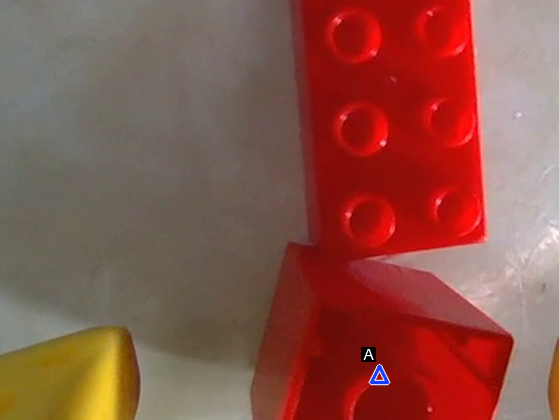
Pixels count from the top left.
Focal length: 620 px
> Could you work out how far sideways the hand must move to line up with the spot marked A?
0.005 meters right to line up with the spot marked A.
